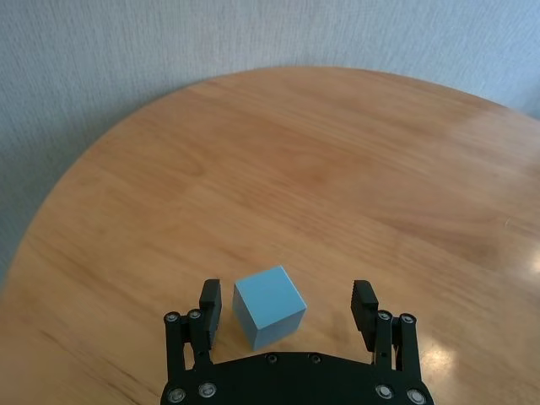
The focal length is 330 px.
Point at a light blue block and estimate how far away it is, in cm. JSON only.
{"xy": [268, 305], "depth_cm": 17.6}
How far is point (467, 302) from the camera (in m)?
0.226
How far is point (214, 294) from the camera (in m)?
0.163
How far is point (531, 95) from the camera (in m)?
1.189
